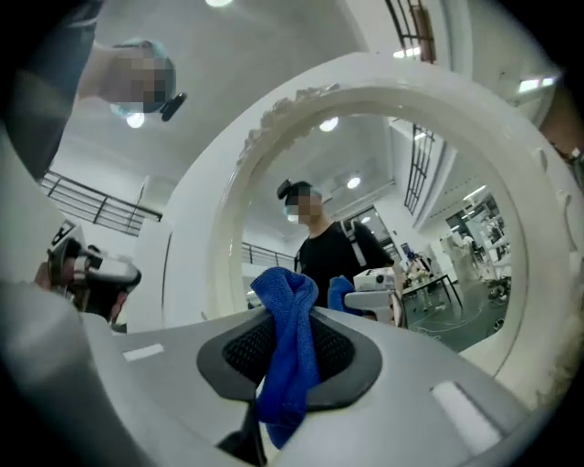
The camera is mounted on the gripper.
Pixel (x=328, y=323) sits 7.6 cm from the camera.
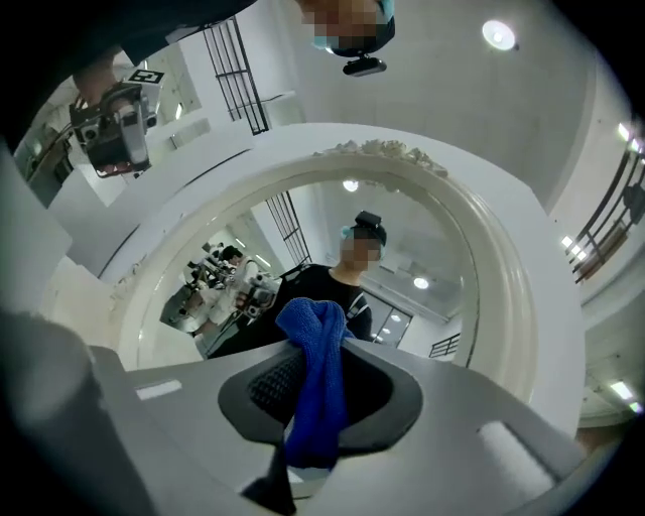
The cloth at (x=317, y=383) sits 7.8 cm from the camera.
